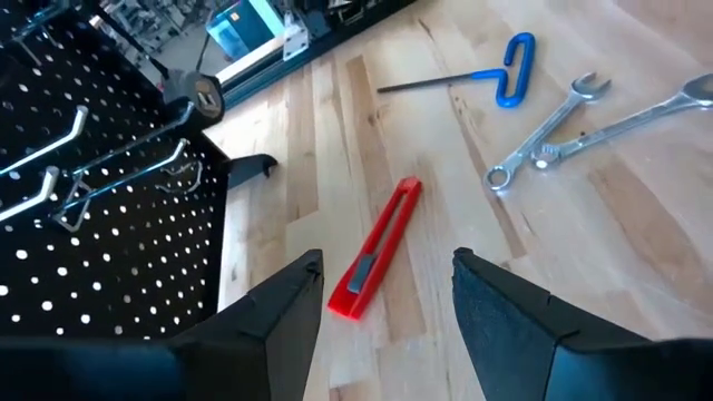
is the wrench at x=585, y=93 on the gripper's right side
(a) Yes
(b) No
a
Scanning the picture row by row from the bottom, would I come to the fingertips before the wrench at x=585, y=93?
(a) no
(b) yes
b
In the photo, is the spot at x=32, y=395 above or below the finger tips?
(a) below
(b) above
a
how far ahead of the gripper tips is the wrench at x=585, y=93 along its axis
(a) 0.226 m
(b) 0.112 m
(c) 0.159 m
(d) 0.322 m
a
